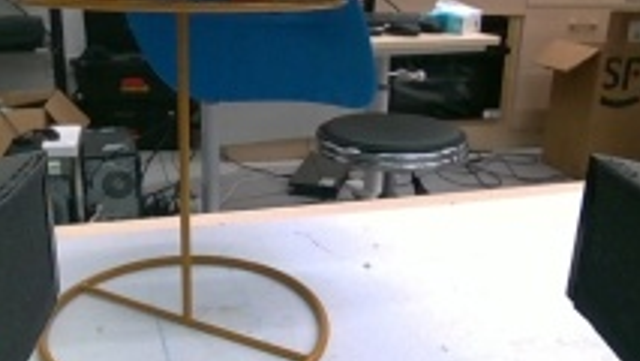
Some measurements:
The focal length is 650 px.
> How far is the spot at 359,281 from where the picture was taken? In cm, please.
Around 42.4 centimeters
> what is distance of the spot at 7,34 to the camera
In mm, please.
Around 2700 millimeters
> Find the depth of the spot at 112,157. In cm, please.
Around 167.9 centimeters
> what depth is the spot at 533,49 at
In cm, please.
Around 296.5 centimeters
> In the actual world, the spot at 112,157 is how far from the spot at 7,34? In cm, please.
Around 143.0 centimeters
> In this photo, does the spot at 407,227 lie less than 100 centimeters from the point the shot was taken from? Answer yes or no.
Yes
